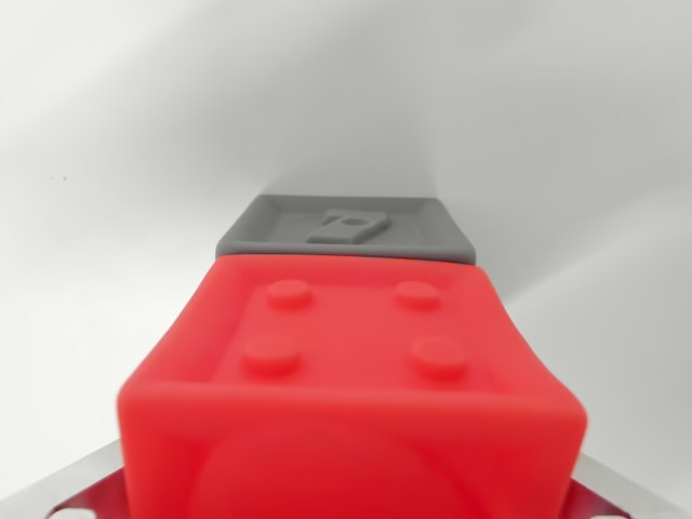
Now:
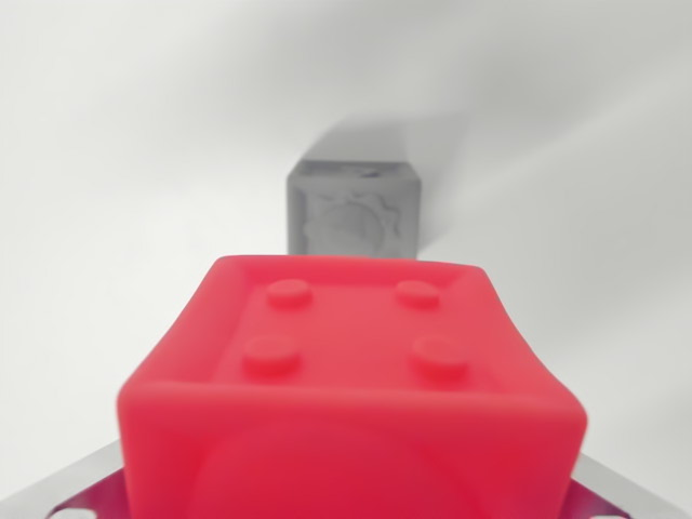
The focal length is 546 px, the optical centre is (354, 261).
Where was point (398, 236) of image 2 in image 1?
hidden
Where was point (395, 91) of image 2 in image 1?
[418, 81]
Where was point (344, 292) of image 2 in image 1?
moved
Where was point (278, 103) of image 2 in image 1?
[220, 101]
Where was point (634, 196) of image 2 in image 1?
out of view
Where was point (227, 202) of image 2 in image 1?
[143, 263]
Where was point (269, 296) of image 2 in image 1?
moved
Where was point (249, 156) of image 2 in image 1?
[175, 189]
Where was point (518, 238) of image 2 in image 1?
[615, 319]
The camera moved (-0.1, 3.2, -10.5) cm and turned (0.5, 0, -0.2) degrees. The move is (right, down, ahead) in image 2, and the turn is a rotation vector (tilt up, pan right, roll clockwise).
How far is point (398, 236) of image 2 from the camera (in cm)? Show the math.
Same point in image 1: hidden, so can't triangulate
Depth by eye ≈ 22.7 cm
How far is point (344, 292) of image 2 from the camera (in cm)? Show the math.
Same point in image 1: it moved, so can't triangulate
Depth by eye ≈ 9.4 cm
